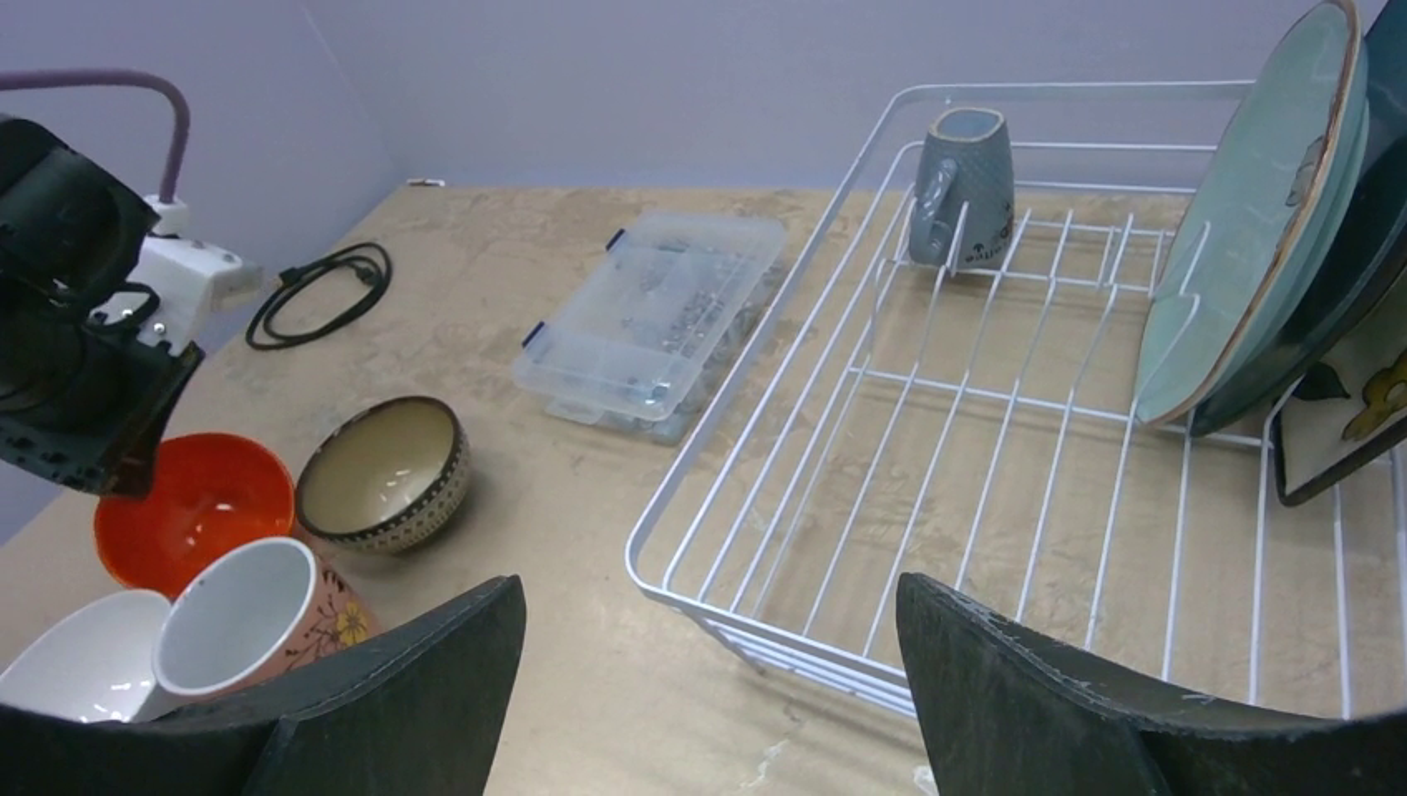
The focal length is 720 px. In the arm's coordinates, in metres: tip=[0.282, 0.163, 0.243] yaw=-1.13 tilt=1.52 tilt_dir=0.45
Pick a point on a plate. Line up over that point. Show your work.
Plate: pixel (1263, 211)
Spot straight below the gripper: below the picture
Offset right in the picture: about 0.242 m
Offset up in the picture: about 0.218 m
Picture right, in the arm's axes = (cos(yaw), sin(yaw)) = (cos(-1.13), sin(-1.13)) = (0.427, -0.904)
Picture up, in the arm's axes = (-sin(yaw), cos(yaw)) = (0.904, 0.427)
Move = offset right * picture right + offset up * picture up = 0.242 * (0.427, -0.904) + 0.218 * (0.904, 0.427) = (0.300, -0.126) m
Target = tip + move = (0.282, 0.163) + (0.300, -0.126) = (0.582, 0.037) m
Distance to move = sqrt(0.300^2 + (-0.126)^2) = 0.325 m
Lined up to begin with (within 0.02 m)? 0.325 >= 0.02, so no
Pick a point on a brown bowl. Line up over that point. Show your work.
Brown bowl: pixel (384, 481)
Spot straight below the gripper: below the picture
Offset right in the picture: about -0.287 m
Offset up in the picture: about 0.244 m
Picture right, in the arm's axes = (cos(yaw), sin(yaw)) = (cos(-1.13), sin(-1.13)) = (0.427, -0.904)
Picture up, in the arm's axes = (-sin(yaw), cos(yaw)) = (0.904, 0.427)
Move = offset right * picture right + offset up * picture up = -0.287 * (0.427, -0.904) + 0.244 * (0.904, 0.427) = (0.098, 0.364) m
Target = tip + move = (0.282, 0.163) + (0.098, 0.364) = (0.380, 0.527) m
Distance to move = sqrt(0.098^2 + 0.364^2) = 0.377 m
Lined up to begin with (within 0.02 m)? 0.377 >= 0.02, so no
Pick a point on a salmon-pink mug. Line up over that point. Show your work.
Salmon-pink mug: pixel (271, 612)
Spot straight below the gripper: below the picture
Offset right in the picture: about -0.283 m
Offset up in the picture: about 0.118 m
Picture right, in the arm's axes = (cos(yaw), sin(yaw)) = (cos(-1.13), sin(-1.13)) = (0.427, -0.904)
Picture up, in the arm's axes = (-sin(yaw), cos(yaw)) = (0.904, 0.427)
Move = offset right * picture right + offset up * picture up = -0.283 * (0.427, -0.904) + 0.118 * (0.904, 0.427) = (-0.014, 0.306) m
Target = tip + move = (0.282, 0.163) + (-0.014, 0.306) = (0.268, 0.469) m
Distance to move = sqrt((-0.014)^2 + 0.306^2) = 0.306 m
Lined up to begin with (within 0.02 m)? 0.306 >= 0.02, so no
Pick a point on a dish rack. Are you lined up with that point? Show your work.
Dish rack: pixel (916, 440)
Spot straight below the gripper: below the picture
Offset right in the picture: about 0.073 m
Offset up in the picture: about 0.219 m
Picture right, in the arm's axes = (cos(yaw), sin(yaw)) = (cos(-1.13), sin(-1.13)) = (0.427, -0.904)
Picture up, in the arm's axes = (-sin(yaw), cos(yaw)) = (0.904, 0.427)
Move = offset right * picture right + offset up * picture up = 0.073 * (0.427, -0.904) + 0.219 * (0.904, 0.427) = (0.229, 0.028) m
Target = tip + move = (0.282, 0.163) + (0.229, 0.028) = (0.511, 0.191) m
Distance to move = sqrt(0.229^2 + 0.028^2) = 0.231 m
Lined up (within 0.02 m)? 0.231 >= 0.02, so no
